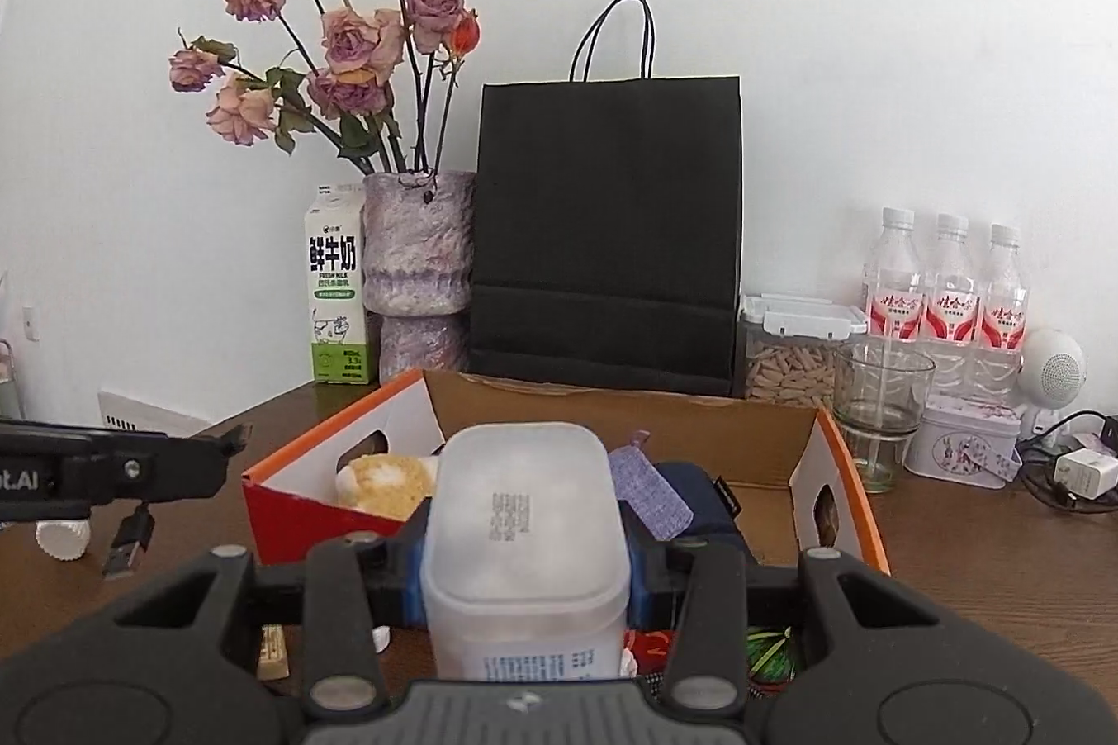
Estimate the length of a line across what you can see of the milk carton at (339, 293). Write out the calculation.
Physical size ≈ 23.0 cm
Edge pixels: (332, 187), (346, 381)
Size in pixels = √((346 − 332)² + (381 − 187)²) = 195 px
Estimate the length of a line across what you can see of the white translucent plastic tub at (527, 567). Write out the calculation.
Physical size ≈ 3.5 cm
Edge pixels: (424, 552), (626, 552)
Size in pixels = 626 − 424 = 202 px
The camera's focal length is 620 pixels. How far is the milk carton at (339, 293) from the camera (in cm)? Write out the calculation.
Depth = focal length × physical size / size in pixels = 620 × 23.0 / 195 = 73.1 cm
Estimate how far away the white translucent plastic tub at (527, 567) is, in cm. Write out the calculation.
Depth = focal length × physical size / size in pixels = 620 × 3.5 / 202 = 10.7 cm
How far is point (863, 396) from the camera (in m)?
0.450
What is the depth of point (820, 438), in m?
0.398
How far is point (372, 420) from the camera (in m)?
0.436
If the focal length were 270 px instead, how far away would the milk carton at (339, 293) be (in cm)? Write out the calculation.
Depth = focal length × physical size / size in pixels = 270 × 23.0 / 195 = 31.8 cm
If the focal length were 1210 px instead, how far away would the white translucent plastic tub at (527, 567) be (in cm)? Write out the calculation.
Depth = focal length × physical size / size in pixels = 1210 × 3.5 / 202 = 21.0 cm
